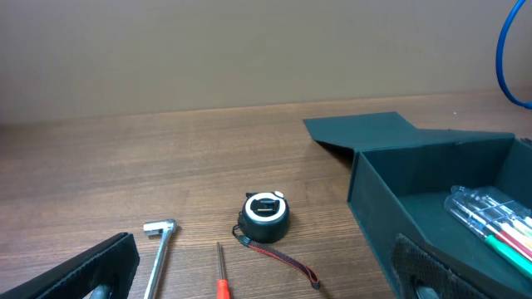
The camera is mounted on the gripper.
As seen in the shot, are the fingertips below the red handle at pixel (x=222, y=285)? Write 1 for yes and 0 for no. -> 0
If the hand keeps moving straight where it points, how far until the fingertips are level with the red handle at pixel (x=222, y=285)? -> 9.6 cm
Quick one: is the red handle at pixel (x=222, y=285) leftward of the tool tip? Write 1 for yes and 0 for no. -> 1
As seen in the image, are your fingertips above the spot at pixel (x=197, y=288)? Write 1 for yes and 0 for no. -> 1
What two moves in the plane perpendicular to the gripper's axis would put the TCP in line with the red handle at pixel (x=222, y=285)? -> 4.0 cm to the left, then 14.7 cm down
